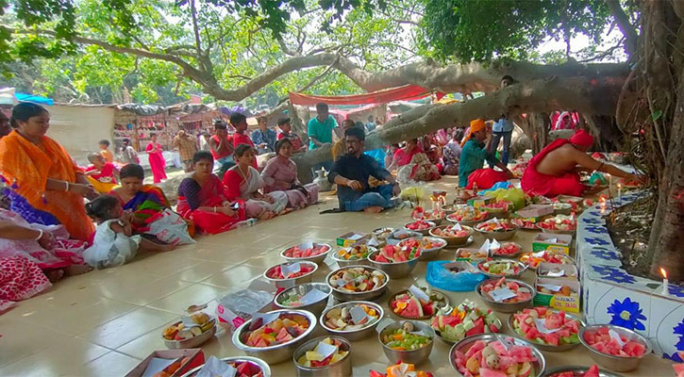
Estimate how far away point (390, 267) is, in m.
2.832
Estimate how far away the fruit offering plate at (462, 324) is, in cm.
197.4
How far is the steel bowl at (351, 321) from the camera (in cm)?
204.6
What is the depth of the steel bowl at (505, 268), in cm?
260.0
